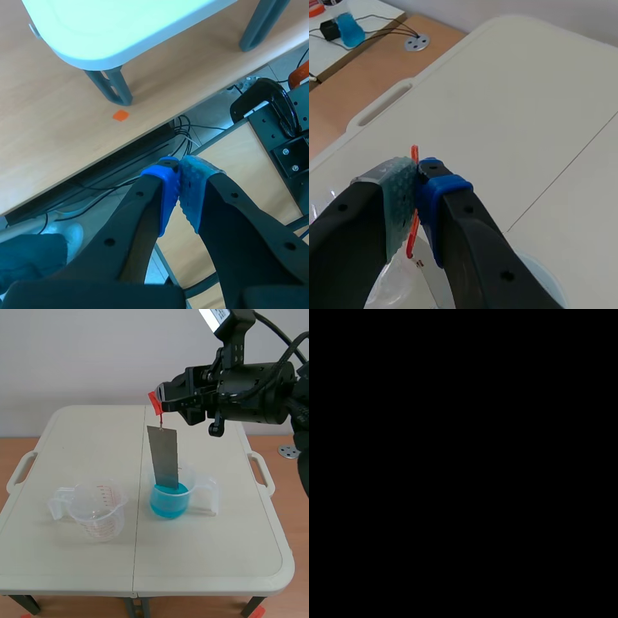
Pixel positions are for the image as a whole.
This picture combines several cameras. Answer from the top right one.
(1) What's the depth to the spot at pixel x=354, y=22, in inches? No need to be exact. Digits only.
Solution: 37
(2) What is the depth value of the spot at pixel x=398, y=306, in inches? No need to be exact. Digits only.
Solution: 13
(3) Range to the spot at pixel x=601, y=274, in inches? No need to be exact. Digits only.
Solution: 12
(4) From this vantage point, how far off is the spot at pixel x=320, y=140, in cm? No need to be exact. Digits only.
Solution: 79
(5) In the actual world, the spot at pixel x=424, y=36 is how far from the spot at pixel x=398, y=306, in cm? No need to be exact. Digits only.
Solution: 79
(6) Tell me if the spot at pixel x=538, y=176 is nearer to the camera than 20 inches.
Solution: yes
